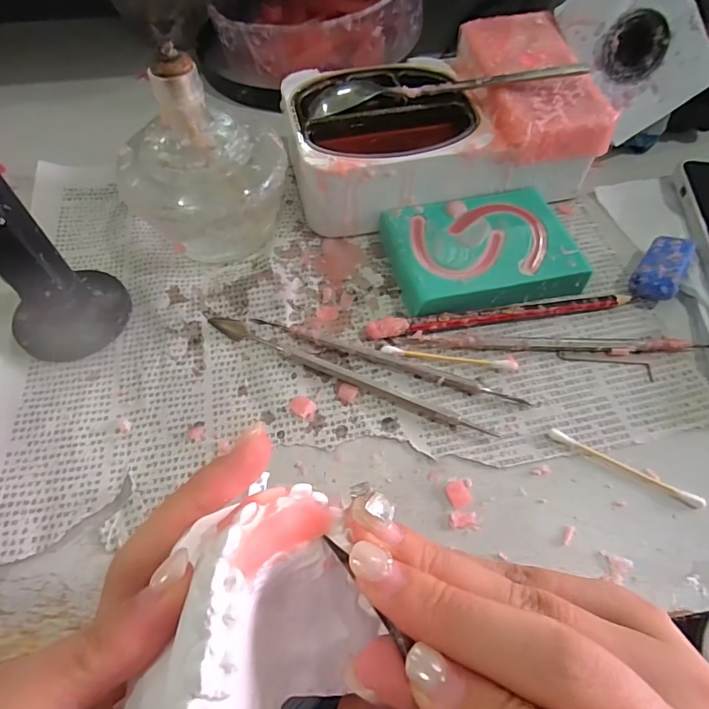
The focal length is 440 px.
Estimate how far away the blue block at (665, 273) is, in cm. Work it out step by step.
Endpoints: (681, 238), (643, 300)
Actual span ≈ 4.4 cm
Apparent span = √((681 - 643)² + (300 - 238)²) = 73 px
Distance from the camera = focal length × actual span / apparent span = 440 × 4.4 / 73 = 26.5 cm
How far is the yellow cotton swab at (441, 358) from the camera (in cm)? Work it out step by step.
Endpoints: (380, 350), (519, 366)
Actual span ≈ 7.6 cm
Apparent span = √((519 - 380)² + (366 - 350)²) = 140 px
Distance from the camera = focal length × actual span / apparent span = 440 × 7.6 / 140 = 23.9 cm
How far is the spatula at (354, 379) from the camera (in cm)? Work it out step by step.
Endpoints: (212, 317), (489, 435)
Actual span ≈ 16.0 cm
Apparent span = √((489 - 212)² + (435 - 317)²) = 301 px
Distance from the camera = focal length × actual span / apparent span = 440 × 16.0 / 301 = 23.4 cm
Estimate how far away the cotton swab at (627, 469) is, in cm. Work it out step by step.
Endpoints: (548, 432), (706, 507)
Actual span ≈ 8.4 cm
Apparent span = √((706 - 548)² + (507 - 432)²) = 175 px
Distance from the camera = focal length × actual span / apparent span = 440 × 8.4 / 175 = 21.1 cm
